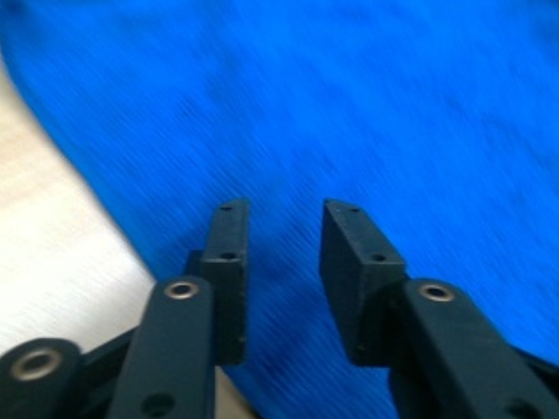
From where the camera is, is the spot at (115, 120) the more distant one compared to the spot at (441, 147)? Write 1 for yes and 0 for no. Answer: 0
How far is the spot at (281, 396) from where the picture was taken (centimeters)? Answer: Maybe 9 centimeters.
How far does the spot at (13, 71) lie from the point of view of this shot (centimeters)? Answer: Depth: 14 centimeters.
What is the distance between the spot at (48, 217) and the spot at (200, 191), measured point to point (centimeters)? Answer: I'd say 5 centimeters.
